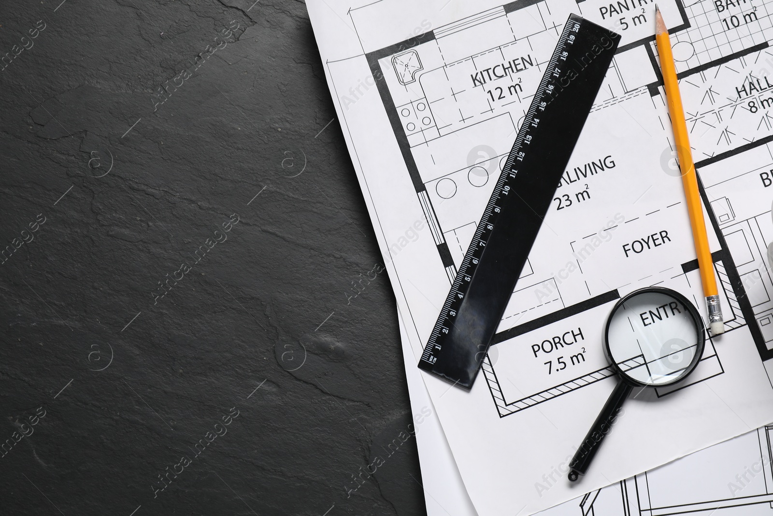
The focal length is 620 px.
- In this image, is the black ruler at (518, 203) narrower than 1.9 cm?
- No.
- What's the magnifying glass at (644, 355)'s width?
- About 4.9 cm across.
- Say the depth of the magnifying glass handle at (598, 431).
- Looks like 33.6 cm.
- I need the width of the yellow pencil at (687, 175).
- I'd say 0.7 cm.
